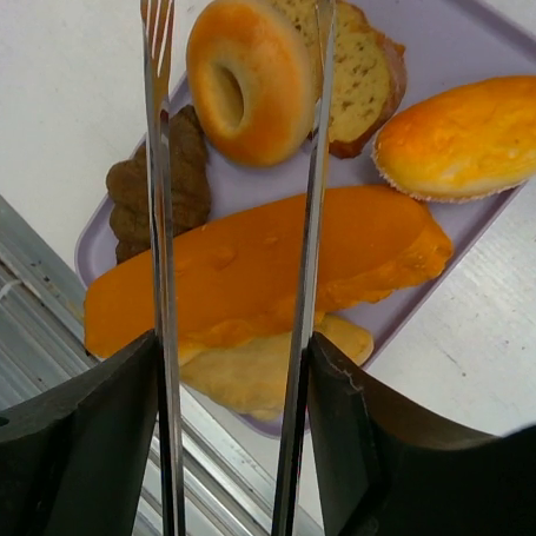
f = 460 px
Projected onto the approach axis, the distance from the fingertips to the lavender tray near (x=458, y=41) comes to 221 mm.
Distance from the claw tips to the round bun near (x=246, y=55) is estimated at 178 mm.
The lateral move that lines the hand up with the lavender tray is 134 mm right.
